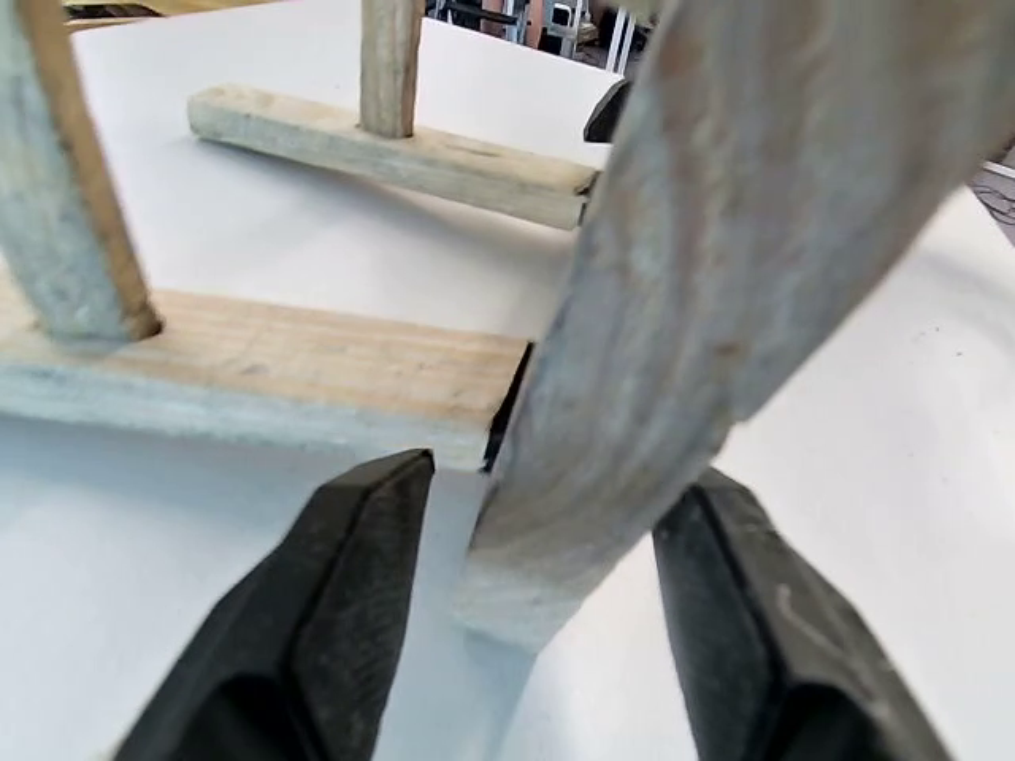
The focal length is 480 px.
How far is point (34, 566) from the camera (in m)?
0.105
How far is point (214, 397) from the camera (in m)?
0.102
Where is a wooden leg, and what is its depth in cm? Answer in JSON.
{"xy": [781, 167], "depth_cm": 4.8}
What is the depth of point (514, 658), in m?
0.111
